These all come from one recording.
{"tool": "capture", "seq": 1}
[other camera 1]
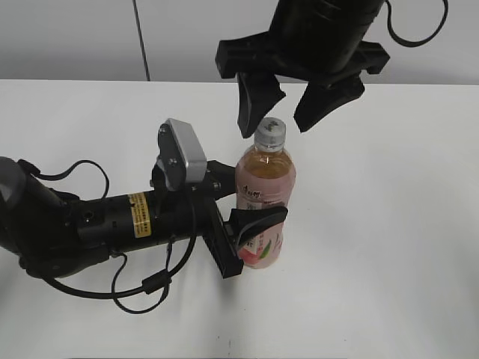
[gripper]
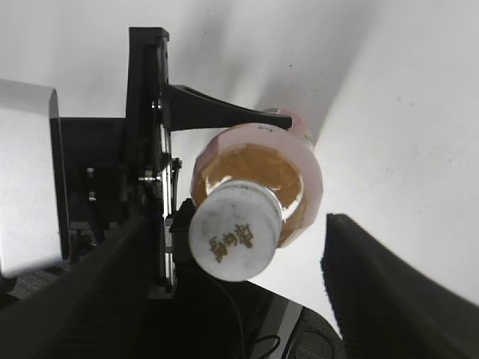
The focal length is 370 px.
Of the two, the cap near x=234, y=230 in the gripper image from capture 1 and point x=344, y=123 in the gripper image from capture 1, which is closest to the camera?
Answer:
cap near x=234, y=230 in the gripper image from capture 1
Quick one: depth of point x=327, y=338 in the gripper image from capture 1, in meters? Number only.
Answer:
1.113
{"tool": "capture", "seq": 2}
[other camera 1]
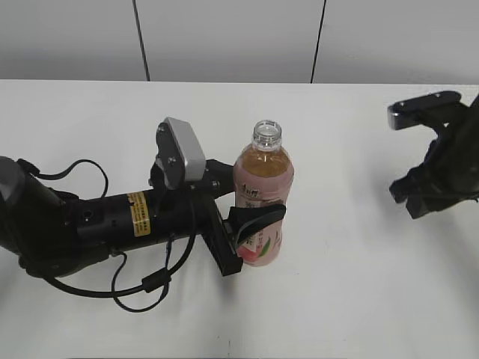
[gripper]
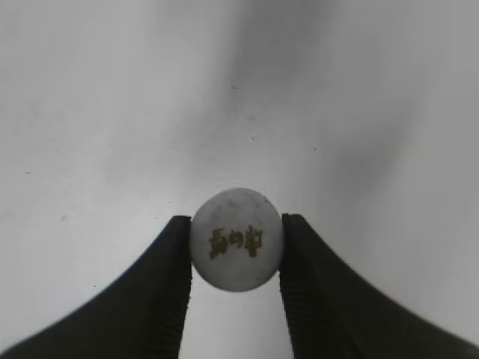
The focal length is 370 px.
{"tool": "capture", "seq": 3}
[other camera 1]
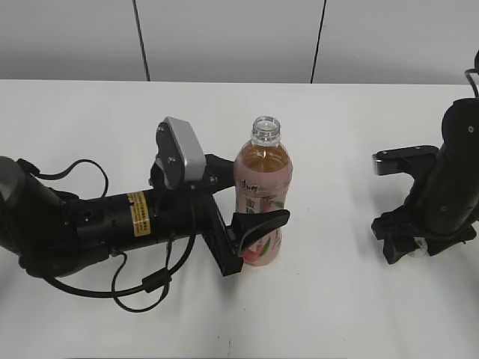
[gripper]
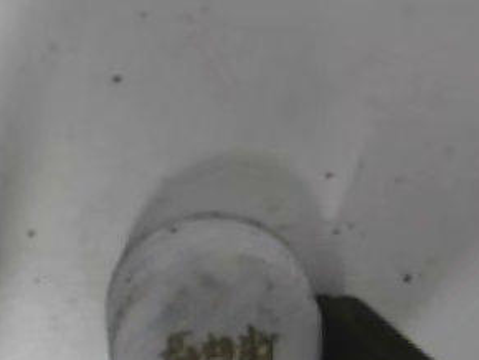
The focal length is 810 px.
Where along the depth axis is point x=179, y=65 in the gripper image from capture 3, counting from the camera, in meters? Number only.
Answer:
0.105
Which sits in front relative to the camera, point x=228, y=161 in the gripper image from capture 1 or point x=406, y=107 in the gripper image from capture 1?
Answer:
point x=228, y=161 in the gripper image from capture 1
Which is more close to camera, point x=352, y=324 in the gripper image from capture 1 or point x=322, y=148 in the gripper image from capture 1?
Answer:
point x=352, y=324 in the gripper image from capture 1
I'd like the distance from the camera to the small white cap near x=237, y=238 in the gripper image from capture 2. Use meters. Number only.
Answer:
0.101
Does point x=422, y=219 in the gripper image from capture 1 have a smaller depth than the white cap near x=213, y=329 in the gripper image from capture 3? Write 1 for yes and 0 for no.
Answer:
0
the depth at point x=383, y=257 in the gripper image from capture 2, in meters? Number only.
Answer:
0.196
